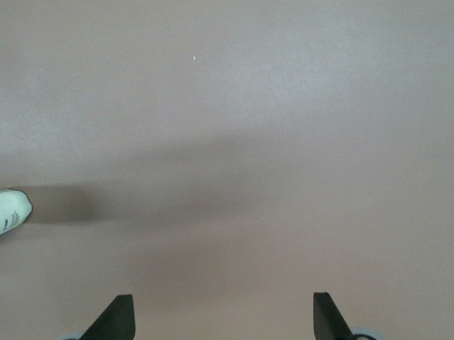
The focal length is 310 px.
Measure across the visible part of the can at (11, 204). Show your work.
True size ≈ 7.2 cm
Edge pixels: (11, 190), (11, 229)
Apparent size = 229 − 190 = 39 px
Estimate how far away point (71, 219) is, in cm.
58.3
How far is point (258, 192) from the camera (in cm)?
57.0
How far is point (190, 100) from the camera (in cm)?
52.8
